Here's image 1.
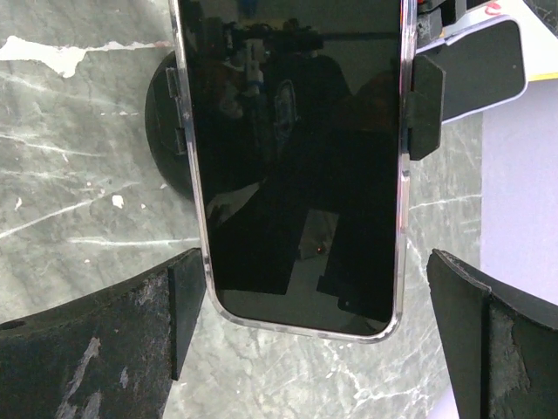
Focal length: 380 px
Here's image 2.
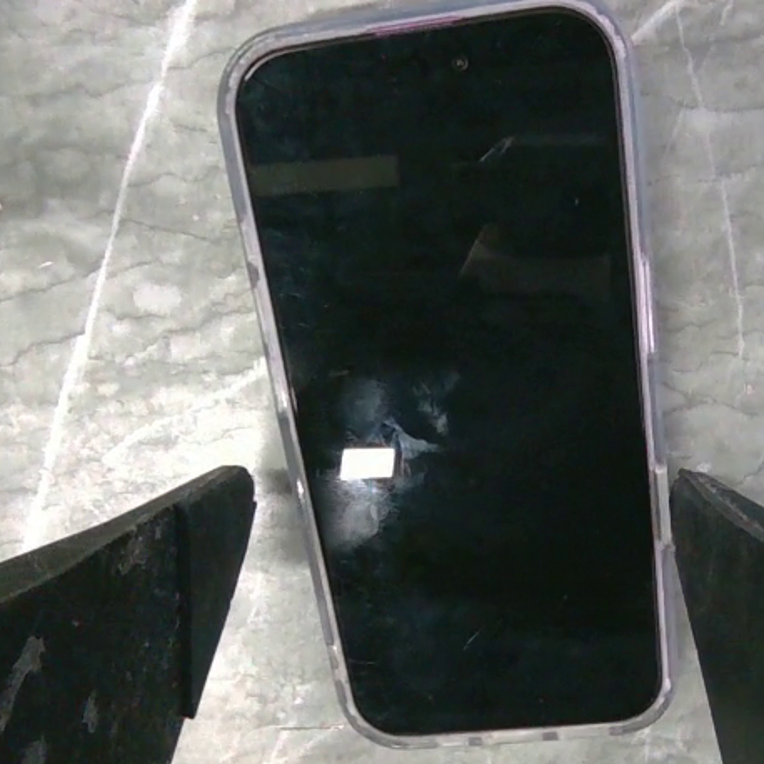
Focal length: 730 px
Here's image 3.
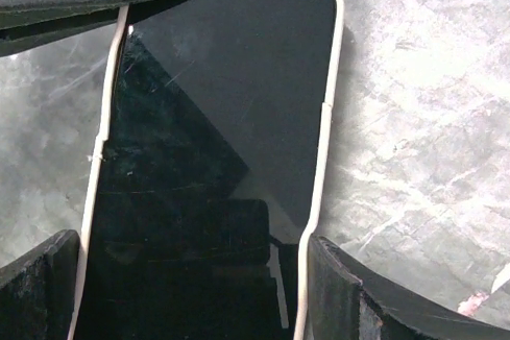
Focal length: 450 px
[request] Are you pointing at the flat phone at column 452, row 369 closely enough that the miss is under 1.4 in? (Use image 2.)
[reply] yes
